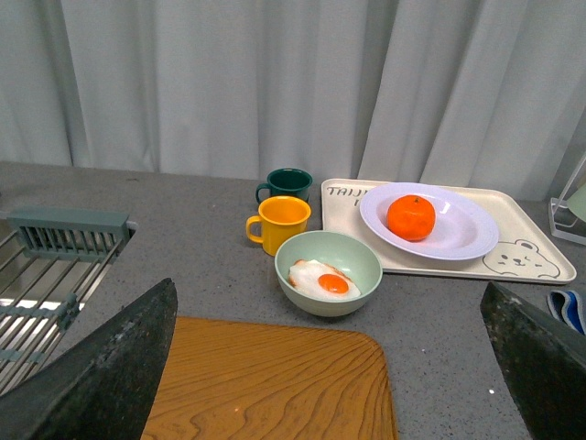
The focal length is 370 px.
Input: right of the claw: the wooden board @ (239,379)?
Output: No.
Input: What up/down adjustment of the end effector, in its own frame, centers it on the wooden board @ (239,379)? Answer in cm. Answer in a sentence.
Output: The wooden board @ (239,379) is 24.6 centimetres down.
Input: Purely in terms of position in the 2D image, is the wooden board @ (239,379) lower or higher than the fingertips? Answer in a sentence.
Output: In the 2D image, the wooden board @ (239,379) appears lower than the fingertips.
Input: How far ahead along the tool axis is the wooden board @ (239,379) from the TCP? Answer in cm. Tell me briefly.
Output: 15.7 centimetres.
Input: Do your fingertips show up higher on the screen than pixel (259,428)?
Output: Yes.
